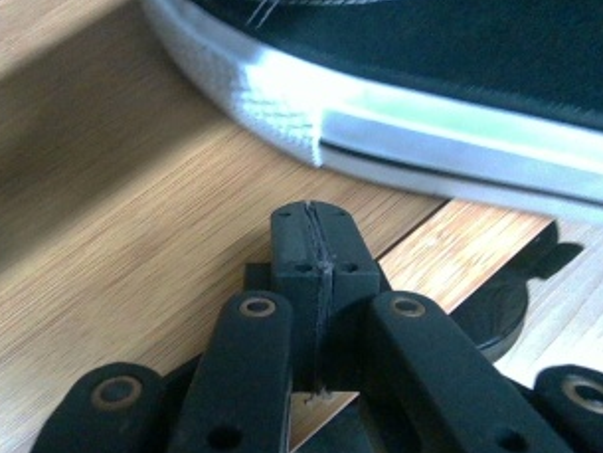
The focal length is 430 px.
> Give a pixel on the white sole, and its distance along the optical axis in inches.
(441, 127), 4.3 inches
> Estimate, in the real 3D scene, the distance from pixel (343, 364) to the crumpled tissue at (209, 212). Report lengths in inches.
not in the image
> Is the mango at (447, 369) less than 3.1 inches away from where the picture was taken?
not in frame
